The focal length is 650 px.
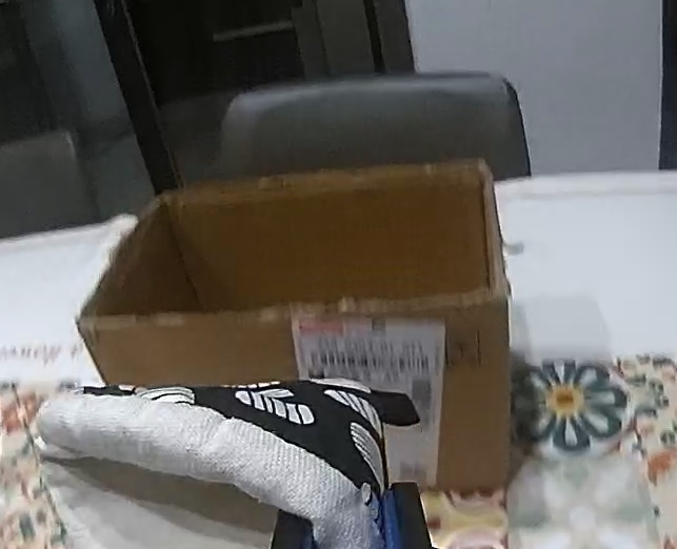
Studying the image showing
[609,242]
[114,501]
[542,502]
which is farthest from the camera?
[609,242]

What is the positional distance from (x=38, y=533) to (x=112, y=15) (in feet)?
4.812

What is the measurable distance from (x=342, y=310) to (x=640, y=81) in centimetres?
134.9

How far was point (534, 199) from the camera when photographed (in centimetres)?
65.6

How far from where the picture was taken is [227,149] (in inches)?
30.83

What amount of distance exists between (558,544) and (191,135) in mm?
2965

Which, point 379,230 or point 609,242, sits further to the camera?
point 609,242

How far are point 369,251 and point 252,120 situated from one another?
38.7 cm

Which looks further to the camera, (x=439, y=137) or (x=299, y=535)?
(x=439, y=137)

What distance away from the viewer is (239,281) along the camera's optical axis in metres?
0.479

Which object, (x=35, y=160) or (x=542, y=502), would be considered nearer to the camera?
(x=542, y=502)

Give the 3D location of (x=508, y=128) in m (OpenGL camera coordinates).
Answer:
(0.186, 0.164, -0.692)

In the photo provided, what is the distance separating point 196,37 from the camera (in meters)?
3.345

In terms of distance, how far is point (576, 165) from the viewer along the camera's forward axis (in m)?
1.505

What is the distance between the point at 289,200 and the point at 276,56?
3.132 meters

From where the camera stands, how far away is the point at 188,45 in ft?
11.081

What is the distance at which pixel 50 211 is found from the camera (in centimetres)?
84.1

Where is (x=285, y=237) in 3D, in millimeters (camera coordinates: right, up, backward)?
(-36, 26, -451)

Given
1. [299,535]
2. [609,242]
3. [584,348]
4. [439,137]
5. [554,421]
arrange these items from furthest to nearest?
[439,137]
[609,242]
[584,348]
[554,421]
[299,535]

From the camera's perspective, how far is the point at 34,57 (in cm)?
165.5

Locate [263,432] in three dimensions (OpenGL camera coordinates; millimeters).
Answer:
(-14, -29, -115)

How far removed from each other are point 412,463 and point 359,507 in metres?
0.261

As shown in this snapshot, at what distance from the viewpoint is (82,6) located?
1.561m
